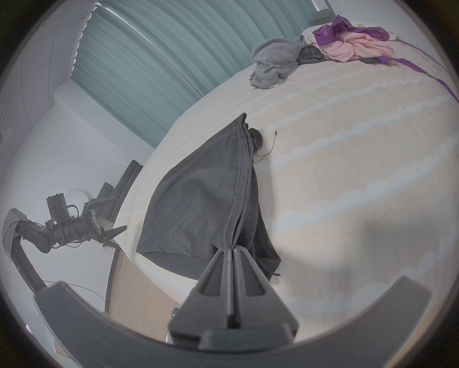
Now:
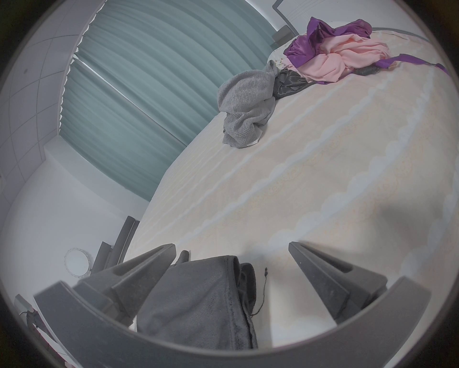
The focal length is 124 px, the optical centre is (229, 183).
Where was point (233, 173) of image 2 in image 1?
[256, 100]
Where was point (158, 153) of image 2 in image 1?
[173, 101]
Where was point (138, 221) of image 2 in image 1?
[141, 165]
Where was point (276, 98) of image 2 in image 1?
[298, 63]
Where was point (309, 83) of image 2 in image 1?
[326, 58]
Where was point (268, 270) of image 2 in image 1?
[277, 131]
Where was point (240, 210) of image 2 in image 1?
[260, 114]
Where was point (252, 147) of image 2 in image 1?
[272, 88]
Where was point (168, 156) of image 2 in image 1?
[182, 105]
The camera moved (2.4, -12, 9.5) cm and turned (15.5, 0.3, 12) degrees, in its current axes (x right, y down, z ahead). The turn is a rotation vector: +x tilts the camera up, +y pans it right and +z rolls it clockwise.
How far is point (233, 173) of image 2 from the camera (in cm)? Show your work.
Same point in image 1: (256, 100)
Lens distortion: too large to triangulate
Depth by eye ≈ 22.9 cm
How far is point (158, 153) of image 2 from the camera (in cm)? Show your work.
Same point in image 1: (173, 101)
Lens distortion: too large to triangulate
Depth by eye ≈ 161.8 cm
